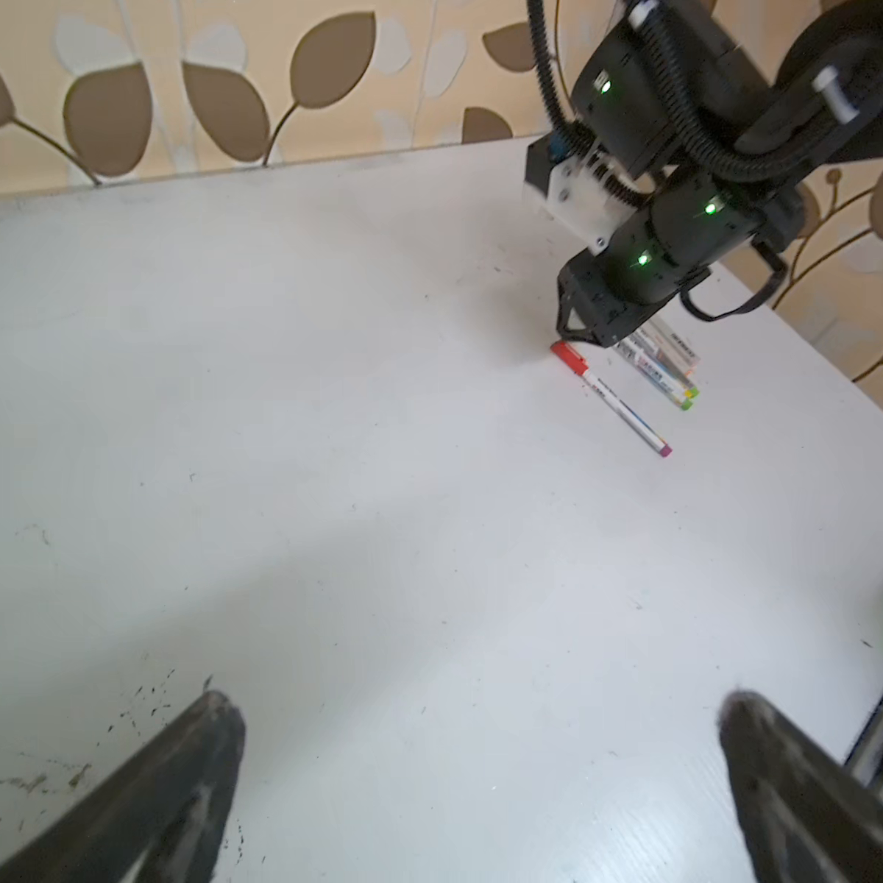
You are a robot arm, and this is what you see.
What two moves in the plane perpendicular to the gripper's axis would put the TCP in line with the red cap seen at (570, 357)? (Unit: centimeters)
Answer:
9 to the right / 6 down
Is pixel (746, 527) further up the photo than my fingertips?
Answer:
yes
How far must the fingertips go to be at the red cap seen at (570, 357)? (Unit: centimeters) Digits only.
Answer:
41
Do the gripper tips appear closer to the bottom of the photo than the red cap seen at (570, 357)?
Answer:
yes
